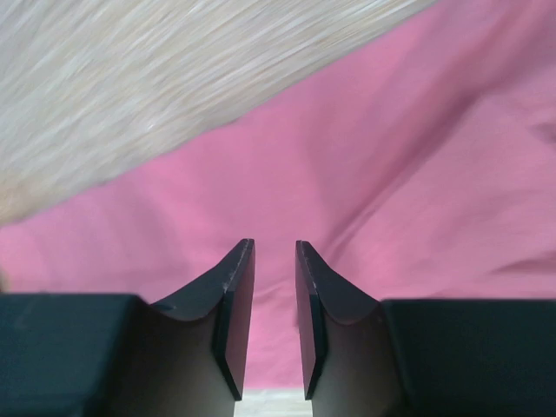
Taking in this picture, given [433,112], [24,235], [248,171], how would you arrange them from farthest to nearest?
[24,235] > [248,171] > [433,112]

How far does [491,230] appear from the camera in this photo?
20.1 centimetres

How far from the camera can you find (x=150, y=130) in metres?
0.301

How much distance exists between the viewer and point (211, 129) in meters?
0.275

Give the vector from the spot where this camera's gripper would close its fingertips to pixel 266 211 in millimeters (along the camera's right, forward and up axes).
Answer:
(-8, 122, 15)

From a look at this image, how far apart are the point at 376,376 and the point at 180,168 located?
0.923ft

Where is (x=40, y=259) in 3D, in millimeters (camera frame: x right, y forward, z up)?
(-290, 408, -62)

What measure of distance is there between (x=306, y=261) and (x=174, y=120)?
0.720 feet

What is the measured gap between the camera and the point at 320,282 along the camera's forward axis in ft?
0.313

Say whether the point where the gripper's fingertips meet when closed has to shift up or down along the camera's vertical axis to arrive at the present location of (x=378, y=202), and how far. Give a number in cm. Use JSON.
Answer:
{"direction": "up", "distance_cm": 2.1}

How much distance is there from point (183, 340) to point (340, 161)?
0.675 feet

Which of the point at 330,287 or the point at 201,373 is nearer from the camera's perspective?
the point at 201,373

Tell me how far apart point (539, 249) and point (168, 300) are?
207 millimetres

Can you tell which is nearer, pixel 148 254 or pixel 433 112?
pixel 433 112

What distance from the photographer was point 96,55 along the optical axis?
30.7 centimetres

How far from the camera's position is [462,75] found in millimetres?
198

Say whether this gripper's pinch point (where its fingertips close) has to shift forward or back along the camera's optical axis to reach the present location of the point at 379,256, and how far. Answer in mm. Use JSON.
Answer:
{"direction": "forward", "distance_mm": 81}

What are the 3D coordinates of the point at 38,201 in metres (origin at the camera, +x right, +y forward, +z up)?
(-0.275, 0.385, 0.008)

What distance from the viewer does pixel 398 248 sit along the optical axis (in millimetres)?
225

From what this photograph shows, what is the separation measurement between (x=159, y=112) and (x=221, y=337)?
10.56 inches

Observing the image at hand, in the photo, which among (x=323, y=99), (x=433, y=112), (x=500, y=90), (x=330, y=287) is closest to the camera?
(x=330, y=287)

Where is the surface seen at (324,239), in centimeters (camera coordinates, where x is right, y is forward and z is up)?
(3.3, 25.2, -2.3)

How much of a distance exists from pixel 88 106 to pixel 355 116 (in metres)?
0.257

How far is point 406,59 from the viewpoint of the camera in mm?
210

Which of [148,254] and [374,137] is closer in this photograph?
[374,137]

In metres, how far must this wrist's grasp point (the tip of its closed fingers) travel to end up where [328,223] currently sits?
0.106

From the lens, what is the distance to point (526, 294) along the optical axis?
20.4 cm
